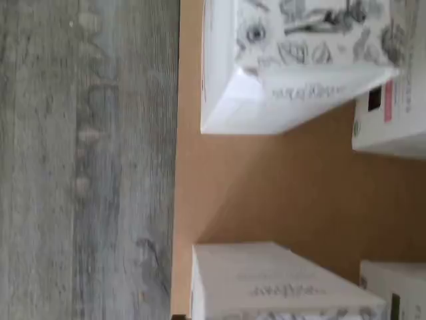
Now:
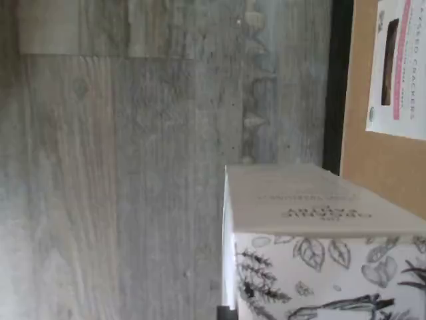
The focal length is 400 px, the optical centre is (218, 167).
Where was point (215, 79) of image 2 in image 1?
[40, 83]
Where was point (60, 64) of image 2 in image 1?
out of view
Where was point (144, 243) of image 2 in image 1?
out of view
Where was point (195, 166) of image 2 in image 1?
[13, 189]
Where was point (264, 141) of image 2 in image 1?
[104, 158]
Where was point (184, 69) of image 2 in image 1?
[0, 71]
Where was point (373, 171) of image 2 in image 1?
[214, 182]
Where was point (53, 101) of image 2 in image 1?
out of view
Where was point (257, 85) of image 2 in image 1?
[92, 91]
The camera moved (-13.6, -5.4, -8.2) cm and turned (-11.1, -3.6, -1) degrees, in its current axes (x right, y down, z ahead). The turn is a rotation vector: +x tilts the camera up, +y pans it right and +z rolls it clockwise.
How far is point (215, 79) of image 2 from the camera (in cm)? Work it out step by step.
Match in image 1: (40, 83)
Lens distortion: small
With the camera's turn undone = (40, 83) rotated by (11.1, 3.6, 1) degrees = (62, -2)
Parallax in x = 62 − 215 = -153 px
Pixels from centre = 62 − 218 = -156 px
Depth = (focal length × move right − pixels from centre × move ahead) ÷ parallax = (400 × (-13.6) − (-156) × (-8.2)) ÷ (-153) = (-5440 − 1279.2) ÷ (-153) = -6719.2 ÷ (-153) = 43.9 cm
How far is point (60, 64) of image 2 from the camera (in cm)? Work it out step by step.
Match in image 1: out of view, so can't triangulate
Depth ≈ 43.1 cm
